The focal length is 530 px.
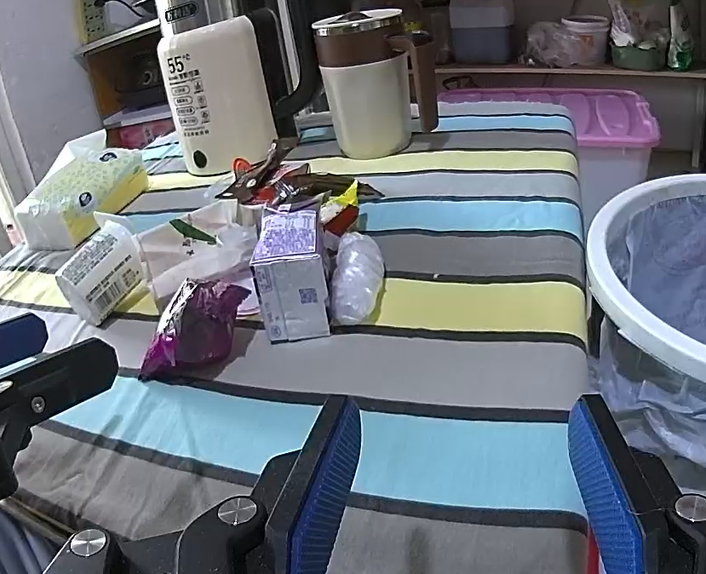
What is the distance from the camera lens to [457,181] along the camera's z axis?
16.54 inches

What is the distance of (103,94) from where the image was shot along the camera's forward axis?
146.6 centimetres

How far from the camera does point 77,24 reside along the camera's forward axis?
131.1cm

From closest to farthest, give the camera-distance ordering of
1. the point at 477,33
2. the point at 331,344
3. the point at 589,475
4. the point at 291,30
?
the point at 589,475 → the point at 331,344 → the point at 291,30 → the point at 477,33

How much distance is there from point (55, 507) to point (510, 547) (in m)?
0.22

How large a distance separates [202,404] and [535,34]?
4.165ft

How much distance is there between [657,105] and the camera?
48.31 inches

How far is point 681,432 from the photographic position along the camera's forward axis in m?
0.22

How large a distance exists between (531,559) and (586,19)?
1392mm

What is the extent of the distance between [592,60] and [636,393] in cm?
116.9

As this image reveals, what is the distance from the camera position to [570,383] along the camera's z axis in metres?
0.23

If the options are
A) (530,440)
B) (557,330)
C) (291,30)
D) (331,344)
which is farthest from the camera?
(291,30)

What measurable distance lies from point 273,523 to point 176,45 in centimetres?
53.1

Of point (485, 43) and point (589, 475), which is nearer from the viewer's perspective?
point (589, 475)

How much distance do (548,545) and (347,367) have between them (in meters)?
0.14

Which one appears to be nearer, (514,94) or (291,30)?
(291,30)

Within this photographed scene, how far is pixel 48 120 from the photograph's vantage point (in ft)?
4.34

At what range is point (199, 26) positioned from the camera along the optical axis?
48.2 cm

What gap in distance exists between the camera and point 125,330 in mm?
341

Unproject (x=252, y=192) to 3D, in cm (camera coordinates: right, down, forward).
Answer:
(-7.9, -7.2, 39.5)

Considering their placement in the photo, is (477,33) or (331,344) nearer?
(331,344)

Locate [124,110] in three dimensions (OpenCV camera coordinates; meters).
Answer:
(-0.762, -0.552, 1.519)

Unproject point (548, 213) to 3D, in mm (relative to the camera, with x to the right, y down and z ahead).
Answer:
(138, -53, 352)
